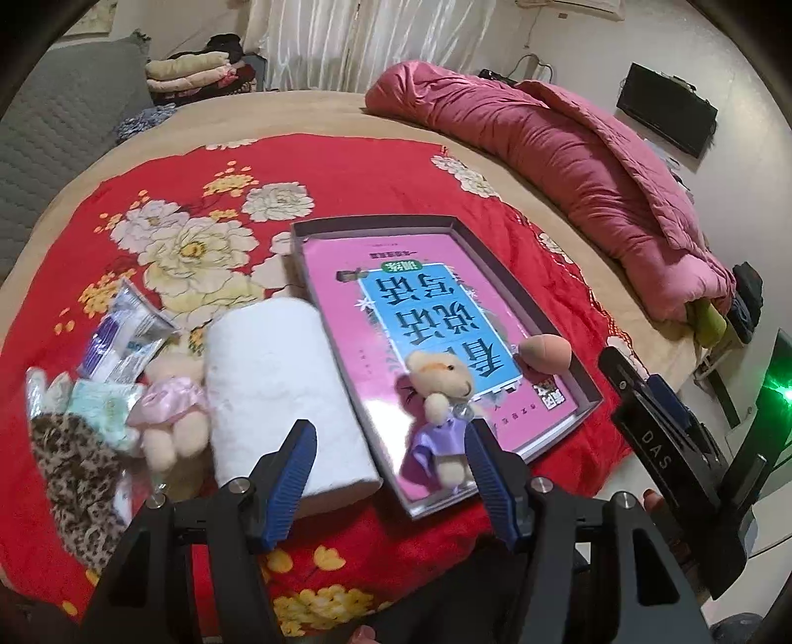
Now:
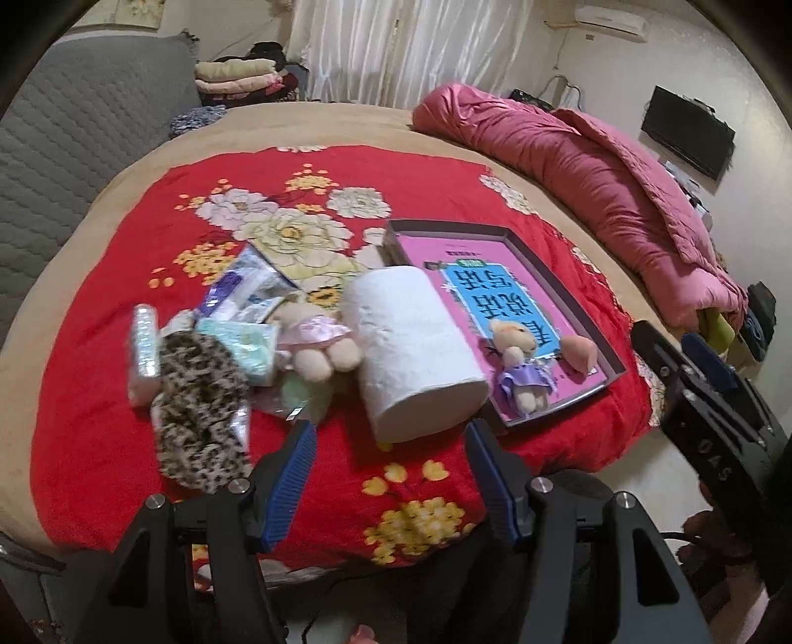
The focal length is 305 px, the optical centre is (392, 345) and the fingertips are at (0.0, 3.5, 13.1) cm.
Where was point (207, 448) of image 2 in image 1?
[88, 531]
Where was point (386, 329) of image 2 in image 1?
[227, 405]
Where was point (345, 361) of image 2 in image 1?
[188, 446]
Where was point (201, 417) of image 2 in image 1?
[79, 499]
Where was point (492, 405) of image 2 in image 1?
[393, 489]
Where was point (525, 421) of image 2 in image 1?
[436, 508]
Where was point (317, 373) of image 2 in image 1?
[161, 461]
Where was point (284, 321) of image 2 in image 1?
[146, 382]
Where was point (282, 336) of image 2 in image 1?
[133, 409]
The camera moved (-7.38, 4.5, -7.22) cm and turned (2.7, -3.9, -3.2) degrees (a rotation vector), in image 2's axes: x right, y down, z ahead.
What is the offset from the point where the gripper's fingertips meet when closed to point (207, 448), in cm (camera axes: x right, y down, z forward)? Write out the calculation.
In image 1: (88, 531)
Lens distortion: too large to triangulate
Estimated depth ≈ 17.2 cm
Right of the camera ≈ -12.8 cm
Down from the camera ≈ 7.1 cm
From the fingertips = (right, down, depth) - fingertips = (-12.8, 7.1, 17.2) - (0.0, 3.5, 13.1) = (-12.8, 3.6, 4.1) cm
Between the fingers? no
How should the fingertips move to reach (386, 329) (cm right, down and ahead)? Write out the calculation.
In image 1: (227, 405)
Lens distortion: too large to triangulate
Estimated depth ≈ 21.7 cm
Right of the camera = (x - centre x) · depth / focal length = (386 - 392) · 21.7 / 305 = -0.4 cm
Down from the camera = (y - centre y) · depth / focal length = (329 - 345) · 21.7 / 305 = -1.1 cm
From the fingertips = (right, down, depth) - fingertips = (-0.4, -1.1, 21.7) - (0.0, 3.5, 13.1) = (-0.4, -4.6, 8.6) cm
Between the fingers? no
